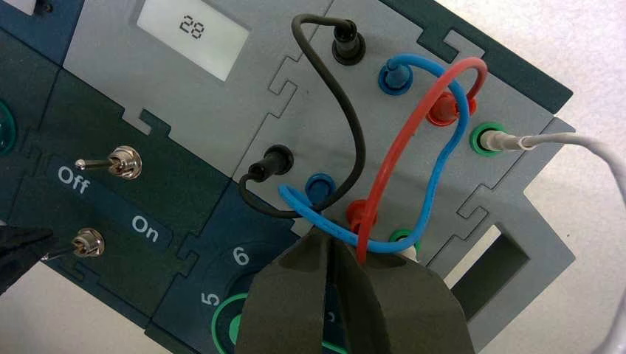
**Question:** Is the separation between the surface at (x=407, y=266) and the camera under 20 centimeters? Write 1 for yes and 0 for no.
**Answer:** 1

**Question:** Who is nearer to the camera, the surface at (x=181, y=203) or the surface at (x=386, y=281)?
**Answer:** The surface at (x=386, y=281).

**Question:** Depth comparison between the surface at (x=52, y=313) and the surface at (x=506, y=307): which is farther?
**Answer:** The surface at (x=52, y=313).

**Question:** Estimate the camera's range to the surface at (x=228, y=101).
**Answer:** 14.5 centimeters.

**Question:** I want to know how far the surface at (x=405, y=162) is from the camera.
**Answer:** 14.0 centimeters.

